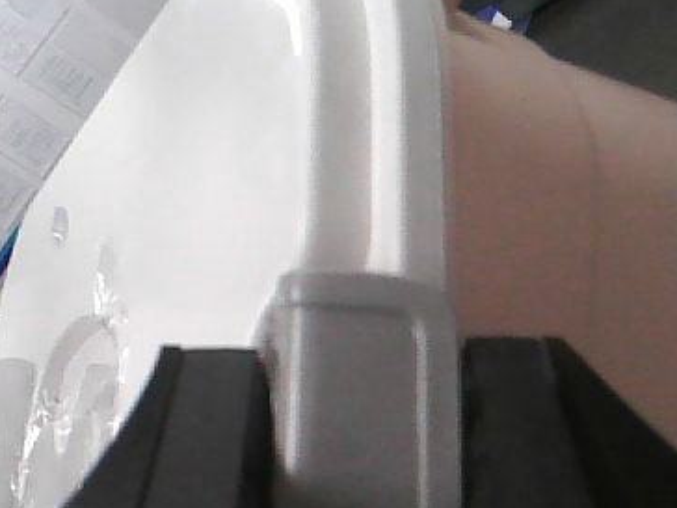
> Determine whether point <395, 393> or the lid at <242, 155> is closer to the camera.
Point <395, 393>.
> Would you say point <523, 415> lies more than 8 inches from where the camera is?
No.
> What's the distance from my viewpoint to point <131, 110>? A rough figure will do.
21 centimeters.
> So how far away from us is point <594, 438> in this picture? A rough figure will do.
9 centimeters.
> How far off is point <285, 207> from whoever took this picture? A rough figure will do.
12 centimeters.
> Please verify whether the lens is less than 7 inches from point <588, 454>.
Yes.
